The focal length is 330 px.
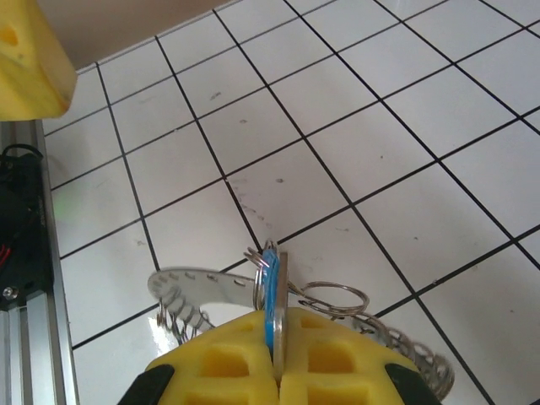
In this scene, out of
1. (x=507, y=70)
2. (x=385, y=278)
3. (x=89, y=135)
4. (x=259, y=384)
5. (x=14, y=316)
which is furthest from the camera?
(x=89, y=135)

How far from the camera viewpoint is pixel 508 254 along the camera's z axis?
0.282m

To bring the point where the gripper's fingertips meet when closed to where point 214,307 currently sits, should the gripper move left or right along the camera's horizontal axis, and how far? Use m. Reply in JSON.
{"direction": "left", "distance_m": 0.052}

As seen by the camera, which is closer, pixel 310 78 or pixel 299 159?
pixel 299 159

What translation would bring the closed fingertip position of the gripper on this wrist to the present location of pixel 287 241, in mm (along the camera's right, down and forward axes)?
(15, 0, 230)

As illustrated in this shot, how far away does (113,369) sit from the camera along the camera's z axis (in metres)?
0.294

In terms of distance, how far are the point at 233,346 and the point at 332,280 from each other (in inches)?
9.41

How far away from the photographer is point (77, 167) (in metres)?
0.417

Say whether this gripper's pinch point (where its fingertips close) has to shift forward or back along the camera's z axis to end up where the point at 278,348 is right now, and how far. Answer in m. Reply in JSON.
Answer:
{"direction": "back", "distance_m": 0.028}

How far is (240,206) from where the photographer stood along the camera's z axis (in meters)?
0.350

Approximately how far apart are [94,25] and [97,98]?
0.149 m

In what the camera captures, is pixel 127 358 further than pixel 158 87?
No

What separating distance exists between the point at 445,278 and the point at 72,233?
1.256 feet

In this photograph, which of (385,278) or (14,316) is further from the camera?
(14,316)

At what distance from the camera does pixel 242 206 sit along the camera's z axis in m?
0.349

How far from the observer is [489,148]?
1.088ft

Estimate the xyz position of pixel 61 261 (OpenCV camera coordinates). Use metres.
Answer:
(-0.225, 0.060, 0.356)

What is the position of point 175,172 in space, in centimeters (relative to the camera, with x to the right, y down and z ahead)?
(-11.0, -3.9, 38.6)

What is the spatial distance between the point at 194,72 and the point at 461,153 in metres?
0.351

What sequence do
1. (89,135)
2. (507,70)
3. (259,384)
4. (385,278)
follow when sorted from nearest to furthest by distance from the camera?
(259,384) < (385,278) < (507,70) < (89,135)

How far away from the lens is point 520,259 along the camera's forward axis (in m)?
0.279

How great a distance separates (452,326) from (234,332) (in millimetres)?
253

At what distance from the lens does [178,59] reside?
0.483 meters

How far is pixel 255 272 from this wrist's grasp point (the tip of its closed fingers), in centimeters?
22.0

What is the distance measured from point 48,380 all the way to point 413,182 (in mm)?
389

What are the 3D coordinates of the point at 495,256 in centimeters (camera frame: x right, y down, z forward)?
(19.4, 4.3, 28.4)

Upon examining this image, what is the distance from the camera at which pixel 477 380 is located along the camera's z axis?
24.5 centimetres
